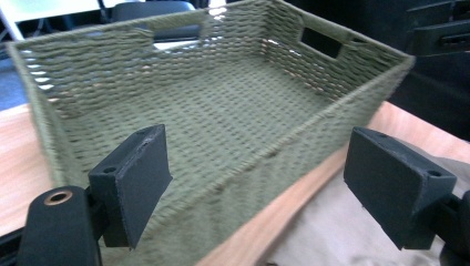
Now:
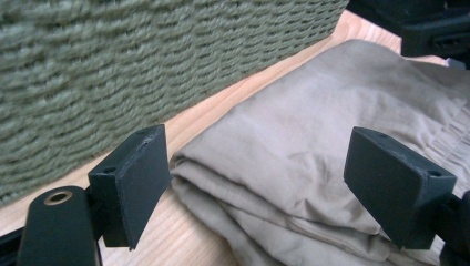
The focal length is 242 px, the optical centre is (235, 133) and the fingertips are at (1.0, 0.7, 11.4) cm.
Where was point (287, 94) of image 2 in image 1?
[342, 200]
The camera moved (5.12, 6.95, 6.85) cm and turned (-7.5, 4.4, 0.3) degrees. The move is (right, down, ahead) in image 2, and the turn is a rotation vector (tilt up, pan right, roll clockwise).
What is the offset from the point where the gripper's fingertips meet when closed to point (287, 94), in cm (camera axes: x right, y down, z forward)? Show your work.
Match in image 1: (342, 200)
Lens distortion: small
Without the rotation = (342, 200) rotated by (7.5, -4.4, -0.3) degrees = (318, 165)
Shift in y = 165 - 94 = 71 px
Pixels from centre = 165 - 133 = 32 px
Depth = (focal length * move down - pixels from centre * move ahead) / shift = (242 * 6.95 - 32 * 6.85) / 71 = (1681.9 - 219.2) / 71 = 1462.7 / 71 = 20.6 cm
Right of the camera = (x - centre x) * depth / focal length = (287 - 235) * 20.6 / 242 = 4.4 cm
Down from the camera = (y - centre y) * depth / focal length = (94 - 133) * 20.6 / 242 = -3.3 cm
From the fingertips = (right, down, depth) - fingertips = (4.4, -3.3, 20.6) - (1.0, 0.7, 11.4) = (3.4, -4.0, 9.2) cm
Between the fingers? no
